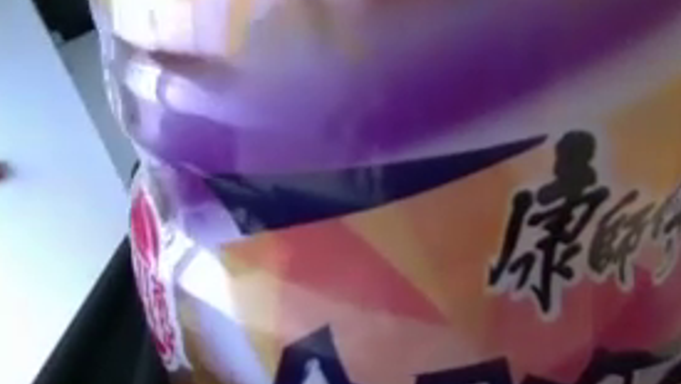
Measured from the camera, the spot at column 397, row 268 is 6.6 centimetres away.
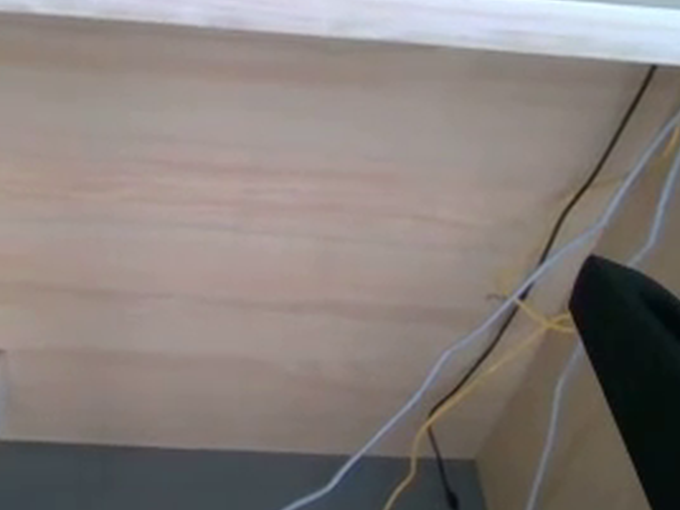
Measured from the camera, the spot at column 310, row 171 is 92.0 centimetres away.
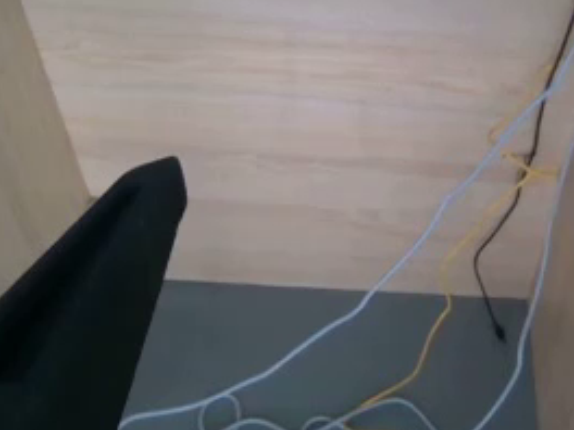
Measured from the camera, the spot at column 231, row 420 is 116.3 centimetres away.
